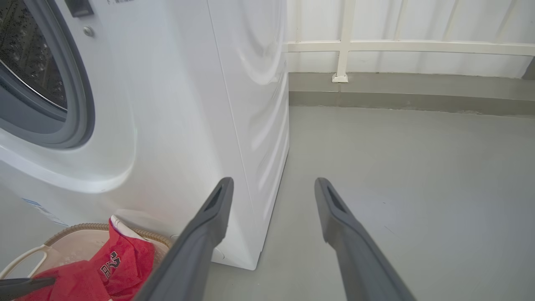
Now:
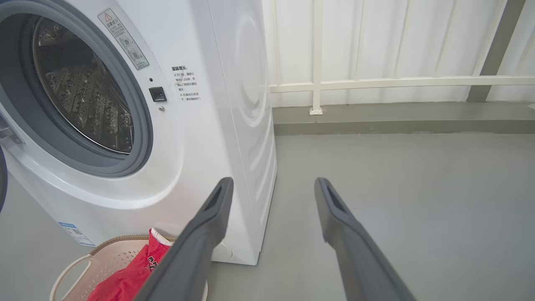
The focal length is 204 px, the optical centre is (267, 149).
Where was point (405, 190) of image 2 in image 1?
[450, 184]
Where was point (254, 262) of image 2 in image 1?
[252, 266]
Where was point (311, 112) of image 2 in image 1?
[334, 78]
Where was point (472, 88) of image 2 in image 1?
[531, 62]
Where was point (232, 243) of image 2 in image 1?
[223, 246]
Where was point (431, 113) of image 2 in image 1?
[481, 88]
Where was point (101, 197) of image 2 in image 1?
[54, 174]
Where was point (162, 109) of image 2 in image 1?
[90, 33]
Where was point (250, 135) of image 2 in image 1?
[254, 96]
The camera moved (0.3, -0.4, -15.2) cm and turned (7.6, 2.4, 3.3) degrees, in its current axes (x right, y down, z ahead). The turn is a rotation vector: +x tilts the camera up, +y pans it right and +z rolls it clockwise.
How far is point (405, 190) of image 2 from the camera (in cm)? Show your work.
In image 1: (450, 184)
Lens distortion: too large to triangulate
Depth ≈ 68.7 cm
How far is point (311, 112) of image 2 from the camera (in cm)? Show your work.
In image 1: (334, 78)
Lens distortion: small
With the camera's turn undone = (334, 78) rotated by (-7.6, -2.4, -3.3) degrees = (319, 105)
Shift in x = 319 - 311 = 8 px, too small to triangulate
Depth ≈ 111.3 cm
